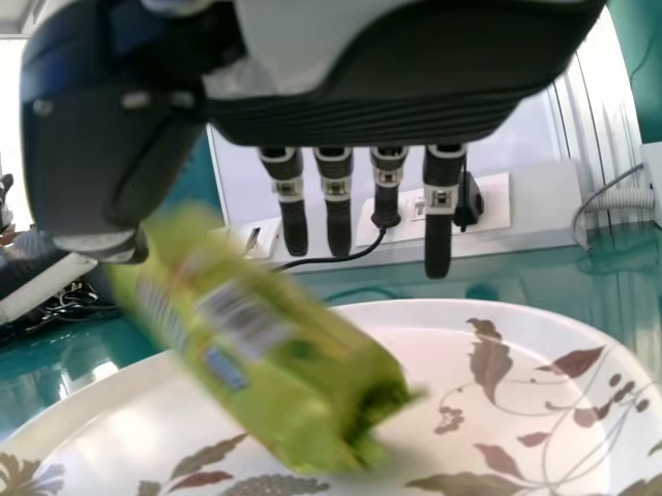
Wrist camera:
1. How far from the camera would you say the spot at pixel column 108, row 291 is (centimetres)?
61.8 centimetres or so.
2. Estimate depth: the plate located at column 446, row 336. (in centimetres)
It's roughly 22.2 centimetres from the lens.
3. Is the spot at pixel column 480, row 335 more in the foreground than the spot at pixel column 425, row 382? Return a boolean.
false
4. From the camera, how far is the spot at pixel column 290, row 262 (centimetres)?
61.9 centimetres.
5. Where along the depth axis is the spot at pixel column 229, row 446, counting from the camera (centimetres)?
Roughly 14.7 centimetres from the viewpoint.
6. The spot at pixel column 566, row 328: more than 30 centimetres from the lens or not? Return a boolean.
false
7. Depth of the spot at pixel column 420, row 375 from the viewer (centimetres)?
Close to 18.1 centimetres.
